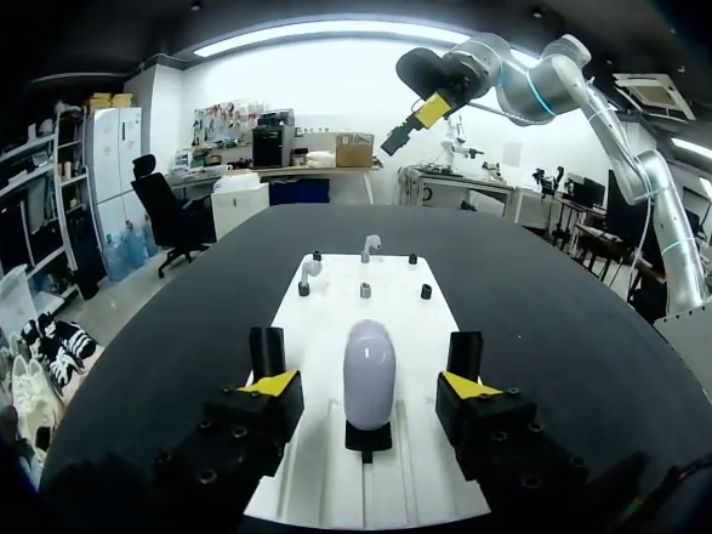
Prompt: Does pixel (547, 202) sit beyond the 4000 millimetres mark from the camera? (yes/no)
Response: no

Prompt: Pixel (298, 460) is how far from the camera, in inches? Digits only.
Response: 4.0

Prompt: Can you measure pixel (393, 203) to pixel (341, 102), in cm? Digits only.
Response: 140.5

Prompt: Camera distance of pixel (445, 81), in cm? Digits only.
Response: 25.2

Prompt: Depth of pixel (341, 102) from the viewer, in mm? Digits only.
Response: 2561

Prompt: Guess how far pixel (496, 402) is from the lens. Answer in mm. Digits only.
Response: 67

